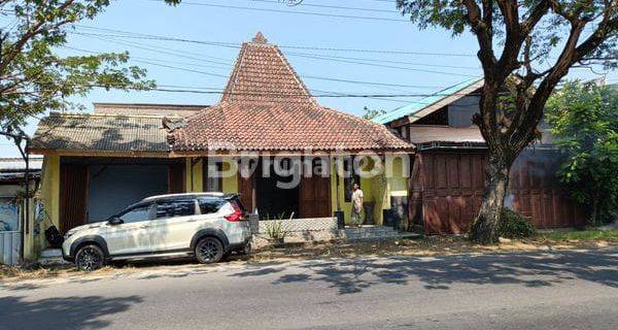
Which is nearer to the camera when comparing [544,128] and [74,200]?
[74,200]

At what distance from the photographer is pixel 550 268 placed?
9.23m

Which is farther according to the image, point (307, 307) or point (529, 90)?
point (529, 90)

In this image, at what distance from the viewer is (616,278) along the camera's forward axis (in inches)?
324

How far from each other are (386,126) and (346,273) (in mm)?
10849

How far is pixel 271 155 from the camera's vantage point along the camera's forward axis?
49.2 feet

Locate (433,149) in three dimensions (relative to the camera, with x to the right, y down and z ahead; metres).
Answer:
(4.22, -0.54, 16.44)

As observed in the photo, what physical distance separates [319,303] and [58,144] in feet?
35.8

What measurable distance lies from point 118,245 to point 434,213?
10250mm

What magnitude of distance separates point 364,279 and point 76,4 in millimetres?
9731

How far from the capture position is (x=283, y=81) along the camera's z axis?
19938mm

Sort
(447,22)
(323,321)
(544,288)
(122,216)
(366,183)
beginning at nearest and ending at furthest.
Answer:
(323,321) < (544,288) < (122,216) < (447,22) < (366,183)

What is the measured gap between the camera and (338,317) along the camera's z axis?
605 centimetres

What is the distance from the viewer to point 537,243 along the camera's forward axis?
13727 millimetres

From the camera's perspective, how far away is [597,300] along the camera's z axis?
21.9ft

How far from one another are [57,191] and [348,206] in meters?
9.80

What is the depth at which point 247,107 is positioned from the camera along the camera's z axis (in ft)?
60.2

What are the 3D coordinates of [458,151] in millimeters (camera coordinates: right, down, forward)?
(5342, -496, 17250)

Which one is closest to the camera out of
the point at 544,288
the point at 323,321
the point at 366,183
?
the point at 323,321

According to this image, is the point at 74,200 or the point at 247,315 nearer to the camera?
the point at 247,315

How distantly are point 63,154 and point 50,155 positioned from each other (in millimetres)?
578

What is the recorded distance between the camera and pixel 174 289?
8164mm

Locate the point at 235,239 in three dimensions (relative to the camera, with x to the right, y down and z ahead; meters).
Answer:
(-1.75, 1.78, 11.52)
